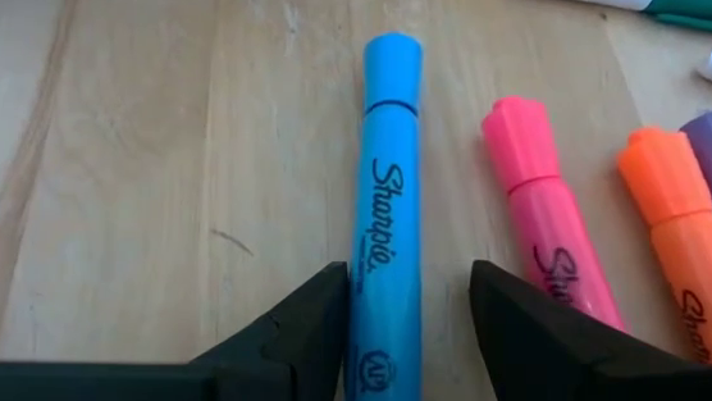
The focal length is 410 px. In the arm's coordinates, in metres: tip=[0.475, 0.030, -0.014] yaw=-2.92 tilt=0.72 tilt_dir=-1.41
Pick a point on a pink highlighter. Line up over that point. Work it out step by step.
Pink highlighter: at (544, 218)
Where the gripper would land: (404, 276)
Offset right in the image ≈ 0.032 m
Offset up in the image ≈ 0.012 m
Image right, in the arm's axes = (cos(yaw), sin(yaw)) = (cos(-2.92), sin(-2.92)) = (-0.976, -0.220)
Image up, in the arm's axes = (-sin(yaw), cos(yaw)) = (0.220, -0.976)
Move = offset right × image right + offset up × image up = 0.032 × (-0.976, -0.220) + 0.012 × (0.220, -0.976) = (-0.029, -0.019) m
Goal = tip + move = (0.475, 0.030) + (-0.029, -0.019) = (0.446, 0.011) m
Distance to move = √((-0.029)² + (-0.019)²) = 0.035 m
Lined up before moving (within 0.02 m)? 0.035 ≥ 0.02, so no
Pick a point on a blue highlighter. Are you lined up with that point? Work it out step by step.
Blue highlighter: at (387, 205)
Where the gripper would land: (404, 276)
Offset right in the image ≈ -0.006 m
Offset up in the image ≈ 0.014 m
Image right, in the arm's axes = (cos(yaw), sin(yaw)) = (cos(-2.92), sin(-2.92)) = (-0.976, -0.220)
Image up, in the arm's axes = (-sin(yaw), cos(yaw)) = (0.220, -0.976)
Move = offset right × image right + offset up × image up = -0.006 × (-0.976, -0.220) + 0.014 × (0.220, -0.976) = (0.009, -0.012) m
Goal = tip + move = (0.475, 0.030) + (0.009, -0.012) = (0.484, 0.018) m
Distance to move = √(0.009² + (-0.012)²) = 0.015 m
Lined up (within 0.02 m)? 0.015 < 0.02, so yes
